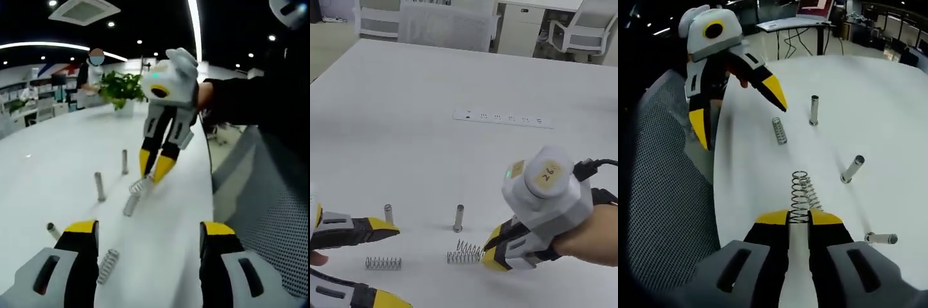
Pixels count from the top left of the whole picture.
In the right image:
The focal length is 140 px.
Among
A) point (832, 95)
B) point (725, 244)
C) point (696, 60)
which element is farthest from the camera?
point (832, 95)

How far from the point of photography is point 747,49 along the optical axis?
144 millimetres

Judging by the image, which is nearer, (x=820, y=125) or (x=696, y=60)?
(x=696, y=60)

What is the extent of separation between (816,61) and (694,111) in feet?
1.482

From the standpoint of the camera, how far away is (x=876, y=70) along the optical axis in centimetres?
33.3

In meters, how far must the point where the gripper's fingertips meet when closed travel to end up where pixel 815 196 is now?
0.055

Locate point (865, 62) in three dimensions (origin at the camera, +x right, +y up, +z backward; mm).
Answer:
(362, 385, -371)

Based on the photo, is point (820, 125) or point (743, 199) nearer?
point (743, 199)

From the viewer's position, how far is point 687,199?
0.592ft

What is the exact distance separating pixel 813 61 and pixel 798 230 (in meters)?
0.509

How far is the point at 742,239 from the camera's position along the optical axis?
0.156m

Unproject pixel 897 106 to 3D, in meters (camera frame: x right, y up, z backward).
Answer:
(0.312, 0.126, -0.224)

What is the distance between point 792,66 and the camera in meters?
0.385

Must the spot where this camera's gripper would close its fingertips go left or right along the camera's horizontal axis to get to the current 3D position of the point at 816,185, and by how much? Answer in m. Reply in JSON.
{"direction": "right", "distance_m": 0.035}

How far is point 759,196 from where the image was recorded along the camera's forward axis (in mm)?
184

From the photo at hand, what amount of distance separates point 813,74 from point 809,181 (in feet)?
1.058

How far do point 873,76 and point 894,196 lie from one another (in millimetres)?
397

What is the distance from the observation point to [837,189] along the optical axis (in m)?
0.166

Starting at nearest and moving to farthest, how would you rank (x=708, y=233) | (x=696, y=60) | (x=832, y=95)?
(x=696, y=60), (x=708, y=233), (x=832, y=95)

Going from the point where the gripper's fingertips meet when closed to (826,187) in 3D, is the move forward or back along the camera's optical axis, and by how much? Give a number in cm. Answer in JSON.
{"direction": "forward", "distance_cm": 4.7}

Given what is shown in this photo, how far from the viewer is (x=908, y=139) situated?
0.173 metres

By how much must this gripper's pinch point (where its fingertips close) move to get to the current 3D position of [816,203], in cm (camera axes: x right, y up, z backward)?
(3.1, -0.4, -3.6)

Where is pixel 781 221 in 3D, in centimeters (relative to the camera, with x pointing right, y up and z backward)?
(0.5, -4.9, -9.0)

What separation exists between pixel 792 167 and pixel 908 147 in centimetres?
23.6

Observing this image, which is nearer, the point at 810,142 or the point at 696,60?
the point at 696,60

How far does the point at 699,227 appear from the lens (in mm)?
173

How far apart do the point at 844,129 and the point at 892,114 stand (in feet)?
0.500
